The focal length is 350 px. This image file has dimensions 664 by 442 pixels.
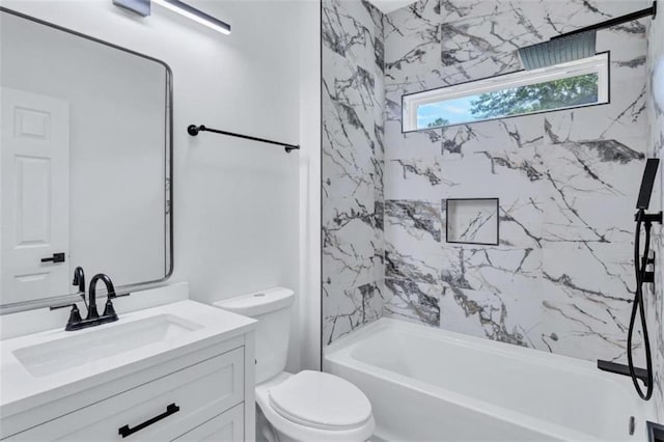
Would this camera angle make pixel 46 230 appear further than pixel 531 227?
No

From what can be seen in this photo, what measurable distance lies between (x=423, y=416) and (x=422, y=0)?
9.15ft

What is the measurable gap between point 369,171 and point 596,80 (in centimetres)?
147

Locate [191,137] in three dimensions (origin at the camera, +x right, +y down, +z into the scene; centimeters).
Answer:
(-68, -40, 171)

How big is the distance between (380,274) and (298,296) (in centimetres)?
78

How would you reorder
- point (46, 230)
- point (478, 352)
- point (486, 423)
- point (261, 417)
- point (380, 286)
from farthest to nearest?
point (380, 286) > point (478, 352) > point (261, 417) > point (486, 423) > point (46, 230)

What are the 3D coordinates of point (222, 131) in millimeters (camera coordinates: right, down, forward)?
(-566, -464, 1822)

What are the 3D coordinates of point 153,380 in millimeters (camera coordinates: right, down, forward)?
(-531, 472, 1045)

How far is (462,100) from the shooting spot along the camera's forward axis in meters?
2.58

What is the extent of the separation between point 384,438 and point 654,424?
124 cm

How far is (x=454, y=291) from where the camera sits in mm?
2512

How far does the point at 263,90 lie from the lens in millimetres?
2072

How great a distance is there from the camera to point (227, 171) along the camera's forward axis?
1875mm

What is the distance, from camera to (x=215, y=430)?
1.22 m

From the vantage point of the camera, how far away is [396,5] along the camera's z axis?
107 inches

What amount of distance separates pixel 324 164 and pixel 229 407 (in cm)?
145

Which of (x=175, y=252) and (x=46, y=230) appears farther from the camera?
(x=175, y=252)

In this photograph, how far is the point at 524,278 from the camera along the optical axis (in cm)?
224

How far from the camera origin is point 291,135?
7.41 ft

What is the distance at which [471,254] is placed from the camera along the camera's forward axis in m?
2.45

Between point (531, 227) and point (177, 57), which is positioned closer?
point (177, 57)

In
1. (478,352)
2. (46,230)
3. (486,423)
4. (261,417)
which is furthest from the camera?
(478,352)

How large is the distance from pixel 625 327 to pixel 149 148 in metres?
2.59
